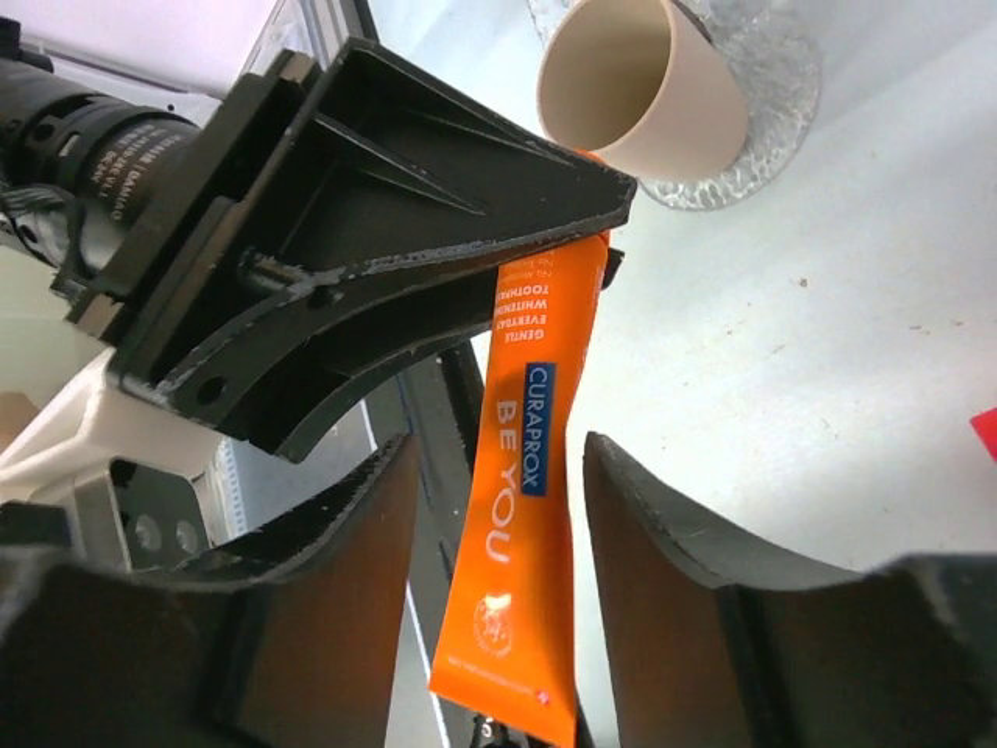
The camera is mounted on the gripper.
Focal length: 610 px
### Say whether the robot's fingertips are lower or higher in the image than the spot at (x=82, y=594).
higher

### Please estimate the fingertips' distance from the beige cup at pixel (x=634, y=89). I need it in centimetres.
27.2 centimetres

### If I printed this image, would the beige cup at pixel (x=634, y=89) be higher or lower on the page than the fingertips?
higher

